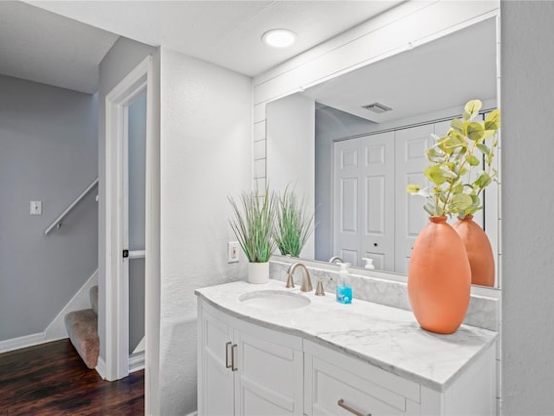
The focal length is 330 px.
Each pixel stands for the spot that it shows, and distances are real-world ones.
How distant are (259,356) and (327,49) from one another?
4.74 feet

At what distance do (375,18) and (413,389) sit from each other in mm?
1410

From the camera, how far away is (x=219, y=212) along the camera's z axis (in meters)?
1.93

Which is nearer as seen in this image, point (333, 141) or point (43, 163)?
point (333, 141)

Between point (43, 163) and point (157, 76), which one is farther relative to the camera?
point (43, 163)

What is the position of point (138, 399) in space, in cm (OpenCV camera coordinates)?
(-87, 122, 212)

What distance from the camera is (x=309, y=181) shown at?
1815 mm

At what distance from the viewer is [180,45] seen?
171cm

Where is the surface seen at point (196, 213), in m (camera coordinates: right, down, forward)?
(-0.44, 0.03, 1.83)

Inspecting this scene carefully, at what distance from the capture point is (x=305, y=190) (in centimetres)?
184

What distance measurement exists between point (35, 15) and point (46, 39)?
0.31 m

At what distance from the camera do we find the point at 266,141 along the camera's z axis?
200 centimetres

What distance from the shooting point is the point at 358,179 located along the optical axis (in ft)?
5.11

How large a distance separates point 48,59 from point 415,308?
3054 mm

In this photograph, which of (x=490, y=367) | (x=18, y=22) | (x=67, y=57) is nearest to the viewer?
(x=490, y=367)

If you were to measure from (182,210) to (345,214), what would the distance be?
2.82ft

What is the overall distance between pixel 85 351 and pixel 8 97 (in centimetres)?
225

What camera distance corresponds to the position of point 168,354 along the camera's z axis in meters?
1.73

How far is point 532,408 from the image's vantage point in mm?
479

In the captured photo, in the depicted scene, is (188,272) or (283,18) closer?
(283,18)

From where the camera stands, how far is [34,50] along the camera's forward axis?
2.44m

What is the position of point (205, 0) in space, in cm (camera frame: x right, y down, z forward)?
(-29, -85, 136)

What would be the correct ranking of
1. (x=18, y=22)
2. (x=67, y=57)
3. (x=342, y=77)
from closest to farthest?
(x=342, y=77), (x=18, y=22), (x=67, y=57)
